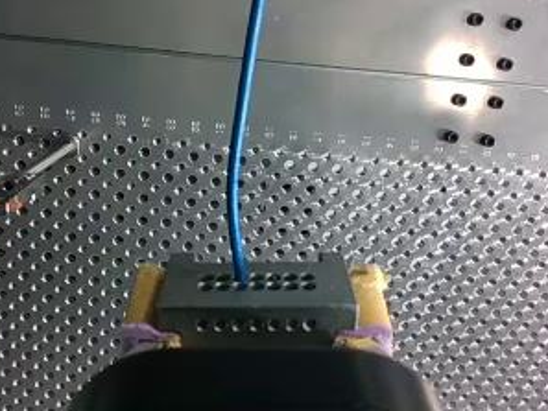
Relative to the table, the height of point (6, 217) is 0 millimetres.
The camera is 445 millimetres above the table.
